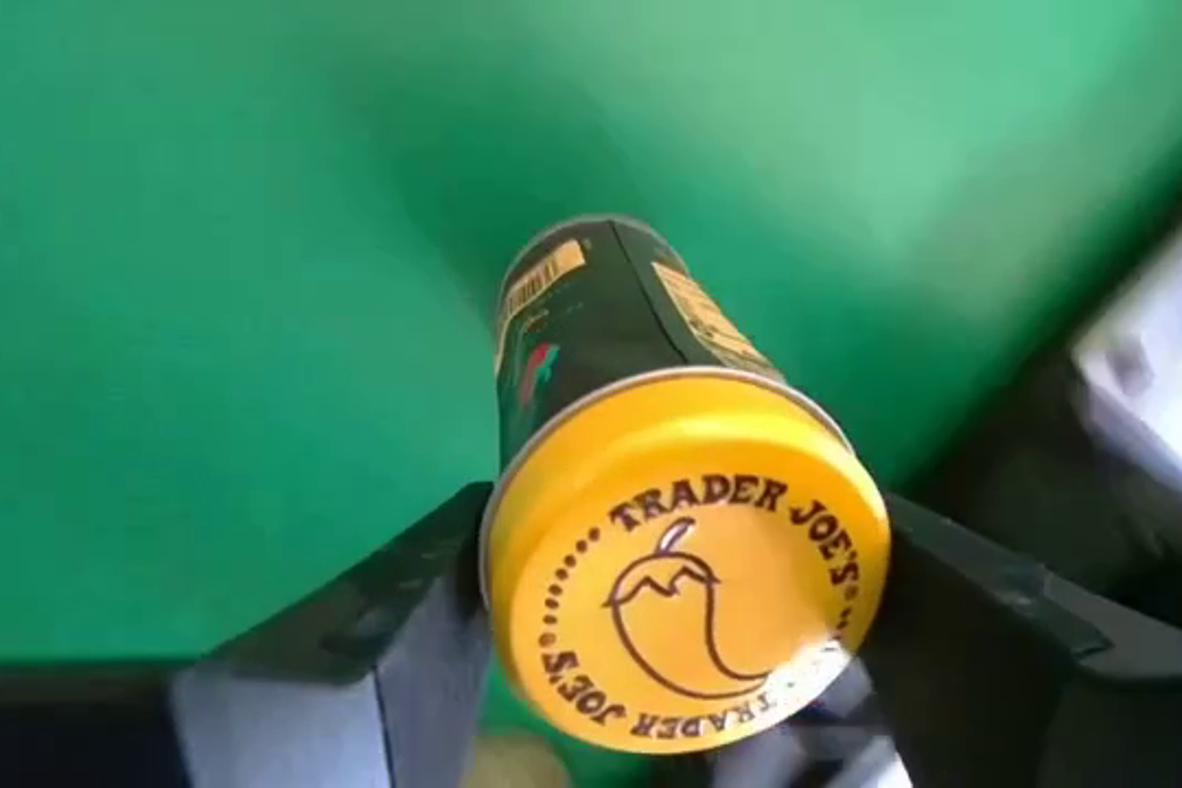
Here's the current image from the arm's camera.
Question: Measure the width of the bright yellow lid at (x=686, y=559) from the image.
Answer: Approximately 44 mm

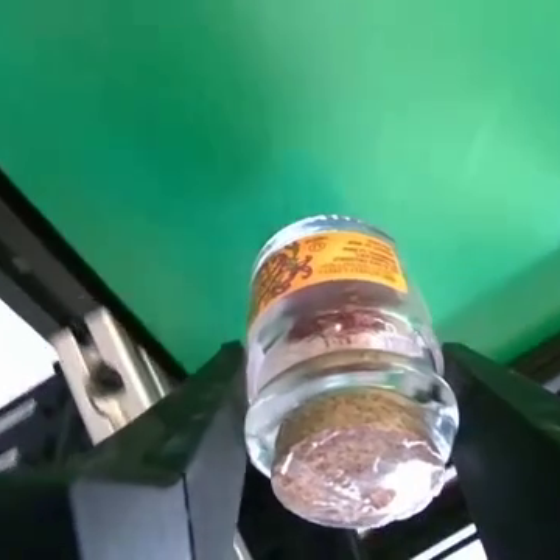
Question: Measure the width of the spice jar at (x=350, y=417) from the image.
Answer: Approximately 34 mm

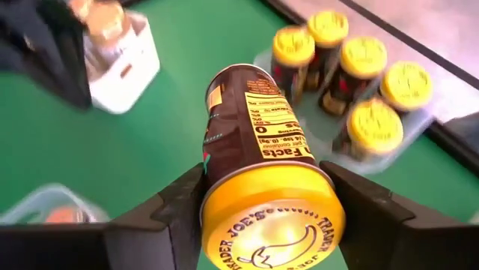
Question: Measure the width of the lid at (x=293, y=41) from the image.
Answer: Approximately 48 mm

